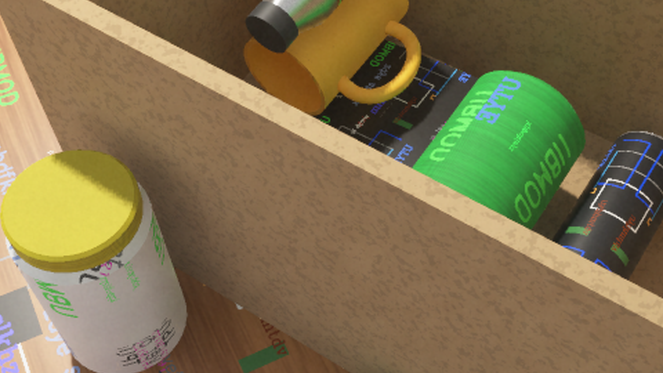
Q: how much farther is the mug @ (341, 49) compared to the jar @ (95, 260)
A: 13.2 centimeters
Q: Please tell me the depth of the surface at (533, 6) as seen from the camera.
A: 61.9 centimeters
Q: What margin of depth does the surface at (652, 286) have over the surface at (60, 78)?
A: 8.7 centimeters
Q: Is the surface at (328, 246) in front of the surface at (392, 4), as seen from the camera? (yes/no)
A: yes
